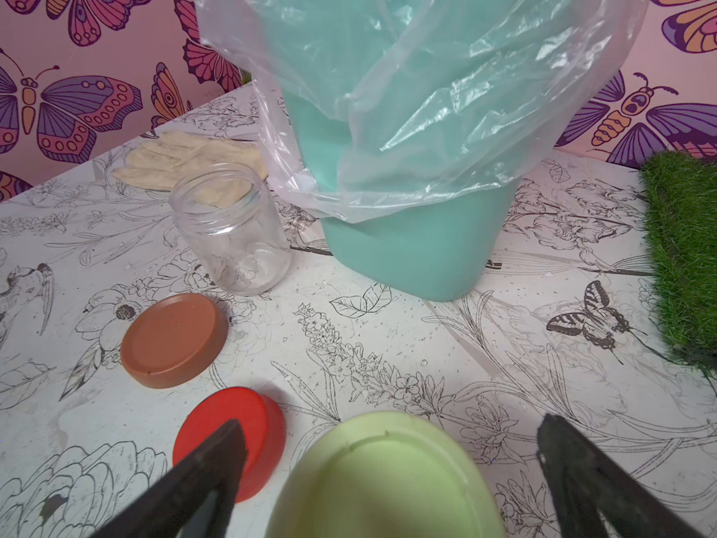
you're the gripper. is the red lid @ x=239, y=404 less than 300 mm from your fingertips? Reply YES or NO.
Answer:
YES
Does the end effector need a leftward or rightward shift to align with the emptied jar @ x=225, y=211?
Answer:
left
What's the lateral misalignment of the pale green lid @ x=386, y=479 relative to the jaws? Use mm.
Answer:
left: 3 mm
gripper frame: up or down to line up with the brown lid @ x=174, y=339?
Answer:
down
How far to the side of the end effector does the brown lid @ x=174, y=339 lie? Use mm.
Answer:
left: 199 mm
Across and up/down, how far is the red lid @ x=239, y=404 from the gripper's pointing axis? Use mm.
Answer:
left: 115 mm, down: 101 mm
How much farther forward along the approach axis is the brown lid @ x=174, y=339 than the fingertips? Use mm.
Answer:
152 mm
